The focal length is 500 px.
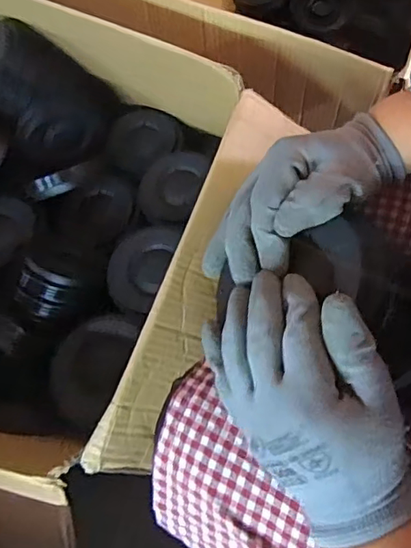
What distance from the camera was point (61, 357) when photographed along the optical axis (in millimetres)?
675

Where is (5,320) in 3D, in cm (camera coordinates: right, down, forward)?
(-22.0, 4.2, 67.8)

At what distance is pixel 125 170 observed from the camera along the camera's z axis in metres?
0.809

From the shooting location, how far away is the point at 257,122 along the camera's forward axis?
1.860 feet

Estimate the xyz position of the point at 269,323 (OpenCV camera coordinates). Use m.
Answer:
(0.038, 0.025, 0.291)

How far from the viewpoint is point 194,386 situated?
16.16 inches

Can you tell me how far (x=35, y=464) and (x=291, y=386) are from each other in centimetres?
36.5

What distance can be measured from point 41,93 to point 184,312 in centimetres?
43.5

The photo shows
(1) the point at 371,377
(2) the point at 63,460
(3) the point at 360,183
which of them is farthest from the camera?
(2) the point at 63,460

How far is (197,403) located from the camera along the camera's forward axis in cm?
40.1

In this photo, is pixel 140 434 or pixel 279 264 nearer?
pixel 279 264

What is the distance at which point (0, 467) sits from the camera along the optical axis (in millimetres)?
551

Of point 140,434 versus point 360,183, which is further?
point 140,434

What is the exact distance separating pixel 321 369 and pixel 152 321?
29.3 cm

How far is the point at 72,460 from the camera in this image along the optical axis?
0.545 meters

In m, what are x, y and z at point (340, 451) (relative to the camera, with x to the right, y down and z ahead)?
(0.069, 0.085, 0.260)

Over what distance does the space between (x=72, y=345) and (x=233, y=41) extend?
0.436 m

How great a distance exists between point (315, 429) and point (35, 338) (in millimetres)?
480

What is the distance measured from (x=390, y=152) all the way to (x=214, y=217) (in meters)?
0.254

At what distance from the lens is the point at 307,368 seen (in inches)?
10.63

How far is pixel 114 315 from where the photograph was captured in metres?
0.687

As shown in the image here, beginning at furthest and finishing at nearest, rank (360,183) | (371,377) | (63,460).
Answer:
(63,460) → (360,183) → (371,377)

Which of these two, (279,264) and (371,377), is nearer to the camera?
(371,377)
